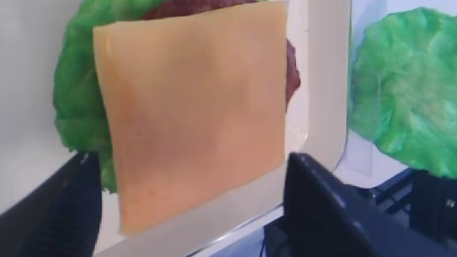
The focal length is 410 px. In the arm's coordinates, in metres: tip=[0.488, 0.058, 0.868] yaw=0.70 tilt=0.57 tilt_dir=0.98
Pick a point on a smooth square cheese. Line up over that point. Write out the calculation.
Smooth square cheese: pixel (195, 109)
Going straight down, the gripper lands at: (143, 133)
Gap right in the image ≈ 0.022 m
Gap up in the image ≈ 0.006 m
Image right, in the arm's axes = (cos(yaw), sin(yaw)) = (cos(0.70), sin(0.70)) = (0.765, 0.644)
Image up, in the arm's axes = (-sin(yaw), cos(yaw)) = (-0.644, 0.765)
Move = gap right * image right + gap up * image up = 0.022 * (0.765, 0.644) + 0.006 * (-0.644, 0.765) = (0.013, 0.019) m
New position = tip + move = (0.488, 0.058) + (0.013, 0.019) = (0.501, 0.077) m
Distance to move = sqrt(0.013^2 + 0.019^2) = 0.023 m
Lined up to begin with (within 0.02 m)? 0.023 >= 0.02, so no
